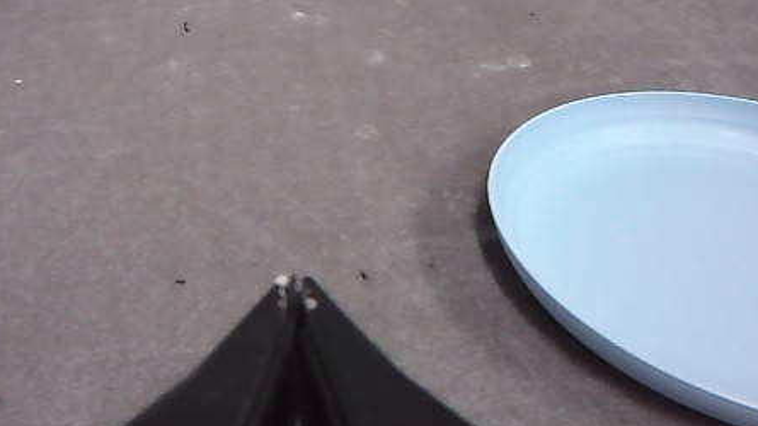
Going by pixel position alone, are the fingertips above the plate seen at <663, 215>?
No.
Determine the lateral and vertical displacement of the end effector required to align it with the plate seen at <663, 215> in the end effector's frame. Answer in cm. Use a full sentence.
In the tool frame, pointing the fingers straight at the plate seen at <663, 215> calls for a shift of 15.8 centimetres to the right and 7.2 centimetres down.
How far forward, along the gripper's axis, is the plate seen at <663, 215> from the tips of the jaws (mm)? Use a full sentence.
For the fingertips to be even with the plate seen at <663, 215>, the arm must advance 188 millimetres.
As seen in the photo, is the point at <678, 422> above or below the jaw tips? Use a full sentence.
In the photo, the point at <678, 422> is below the jaw tips.
